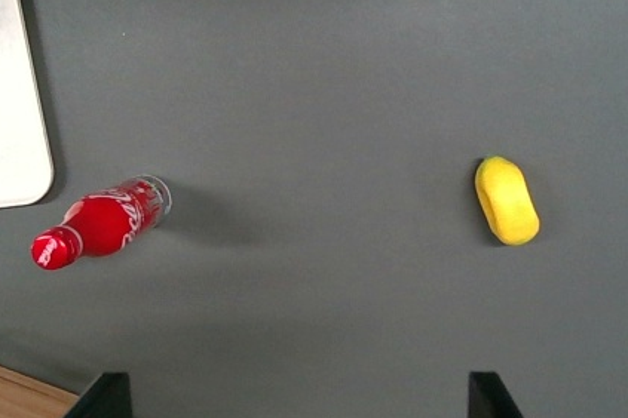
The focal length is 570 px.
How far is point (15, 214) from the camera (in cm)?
57.5
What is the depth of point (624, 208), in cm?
55.8
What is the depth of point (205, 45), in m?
0.542
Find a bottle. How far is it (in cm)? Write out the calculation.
Pixel: (107, 224)
Endpoints: (86, 195), (114, 251)
Apparent size = sqrt((114 - 86)^2 + (251 - 195)^2) = 63 px
True size: about 5.2 cm
Depth = focal length * true size / apparent size = 570 * 5.2 / 63 = 47.0 cm
